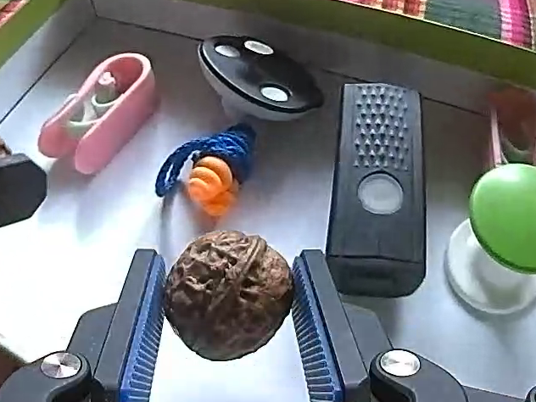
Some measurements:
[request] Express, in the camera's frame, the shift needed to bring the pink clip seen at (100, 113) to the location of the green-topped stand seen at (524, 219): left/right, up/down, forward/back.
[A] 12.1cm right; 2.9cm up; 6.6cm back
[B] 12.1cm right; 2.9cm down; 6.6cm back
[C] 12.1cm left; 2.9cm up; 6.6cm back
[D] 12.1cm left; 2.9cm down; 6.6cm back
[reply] B
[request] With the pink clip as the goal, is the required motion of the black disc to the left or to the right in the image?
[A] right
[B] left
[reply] B
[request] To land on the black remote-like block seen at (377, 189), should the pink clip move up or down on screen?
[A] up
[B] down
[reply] B
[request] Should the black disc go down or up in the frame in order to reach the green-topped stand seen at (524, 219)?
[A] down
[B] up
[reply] A
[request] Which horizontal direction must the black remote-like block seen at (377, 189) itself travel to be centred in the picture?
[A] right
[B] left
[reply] B
